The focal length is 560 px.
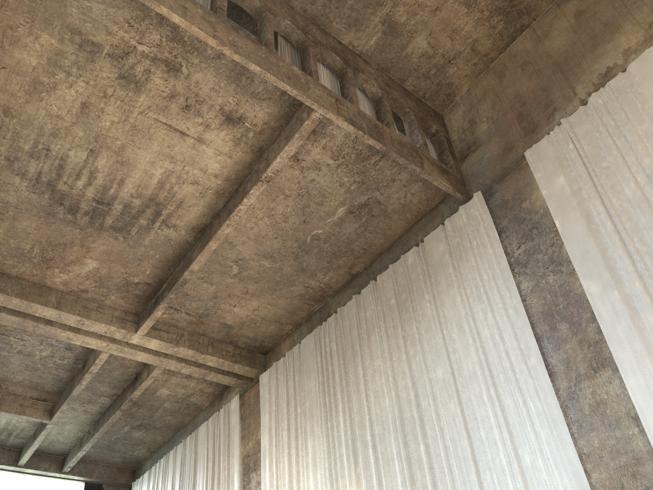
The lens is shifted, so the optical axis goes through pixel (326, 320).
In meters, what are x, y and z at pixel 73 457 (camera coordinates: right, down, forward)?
(-8.43, 4.56, 18.68)

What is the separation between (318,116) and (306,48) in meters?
1.75

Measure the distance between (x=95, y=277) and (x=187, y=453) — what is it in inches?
279

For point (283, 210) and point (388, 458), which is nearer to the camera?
point (388, 458)

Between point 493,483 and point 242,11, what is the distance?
29.7ft

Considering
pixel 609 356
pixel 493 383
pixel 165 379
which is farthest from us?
pixel 165 379

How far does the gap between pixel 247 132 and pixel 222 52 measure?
1444 mm

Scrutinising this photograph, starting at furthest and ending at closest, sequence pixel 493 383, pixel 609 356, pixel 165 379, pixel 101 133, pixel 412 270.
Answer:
pixel 165 379 > pixel 412 270 > pixel 101 133 > pixel 493 383 > pixel 609 356

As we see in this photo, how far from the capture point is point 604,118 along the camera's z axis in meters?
8.59

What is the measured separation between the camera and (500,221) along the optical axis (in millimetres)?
9916

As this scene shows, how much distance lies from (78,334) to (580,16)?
479 inches

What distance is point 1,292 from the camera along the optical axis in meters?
11.8

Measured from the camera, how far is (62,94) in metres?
8.87

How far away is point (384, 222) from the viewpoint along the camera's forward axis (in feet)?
38.6

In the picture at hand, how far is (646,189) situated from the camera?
7.71m

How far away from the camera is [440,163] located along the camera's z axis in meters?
10.7

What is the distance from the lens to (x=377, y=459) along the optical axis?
1036cm

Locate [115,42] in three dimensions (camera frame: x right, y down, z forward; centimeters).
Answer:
(-311, -411, 828)

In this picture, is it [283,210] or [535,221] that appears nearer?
[535,221]

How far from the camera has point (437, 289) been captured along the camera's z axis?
34.2 ft

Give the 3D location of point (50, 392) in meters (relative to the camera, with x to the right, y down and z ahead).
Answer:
(-7.95, 2.07, 16.16)

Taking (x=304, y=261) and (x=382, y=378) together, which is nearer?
(x=382, y=378)

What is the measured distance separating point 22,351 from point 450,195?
11256mm
